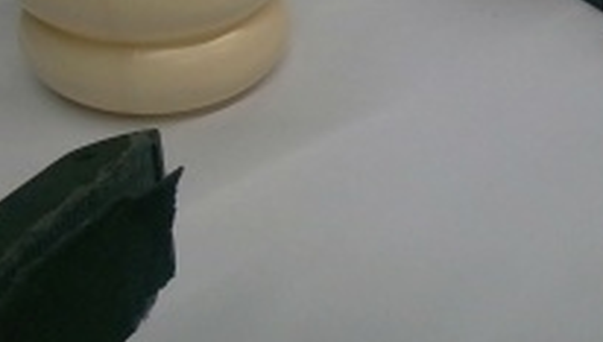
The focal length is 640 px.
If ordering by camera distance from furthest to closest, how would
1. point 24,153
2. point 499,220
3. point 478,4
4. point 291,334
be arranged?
1. point 478,4
2. point 24,153
3. point 499,220
4. point 291,334

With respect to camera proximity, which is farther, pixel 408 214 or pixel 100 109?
pixel 100 109

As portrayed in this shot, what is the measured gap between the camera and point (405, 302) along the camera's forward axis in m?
0.196

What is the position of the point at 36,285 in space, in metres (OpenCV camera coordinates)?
(-0.024, 0.010, 0.066)

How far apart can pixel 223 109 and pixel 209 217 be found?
2.26 inches

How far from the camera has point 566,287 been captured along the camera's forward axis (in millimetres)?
198

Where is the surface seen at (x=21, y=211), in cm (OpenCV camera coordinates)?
(-2.7, 0.4, 7.0)

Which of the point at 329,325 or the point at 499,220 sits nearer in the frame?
the point at 329,325

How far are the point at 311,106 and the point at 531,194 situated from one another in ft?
0.316

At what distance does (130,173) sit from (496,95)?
223 millimetres

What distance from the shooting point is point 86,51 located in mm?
240

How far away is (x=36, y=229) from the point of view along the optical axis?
0.067 meters

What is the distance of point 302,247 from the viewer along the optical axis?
21.3cm

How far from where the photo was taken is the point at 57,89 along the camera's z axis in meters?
0.258

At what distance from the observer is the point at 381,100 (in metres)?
0.269

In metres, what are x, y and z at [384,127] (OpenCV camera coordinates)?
(0.034, -0.018, 0.256)

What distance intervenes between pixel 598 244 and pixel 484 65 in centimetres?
11.0

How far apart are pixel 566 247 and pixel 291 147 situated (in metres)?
0.108

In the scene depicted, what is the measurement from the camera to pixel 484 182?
0.232 metres

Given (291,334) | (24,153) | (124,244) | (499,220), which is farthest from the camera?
(24,153)

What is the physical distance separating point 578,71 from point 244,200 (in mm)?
170

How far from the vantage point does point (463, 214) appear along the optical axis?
0.222 m
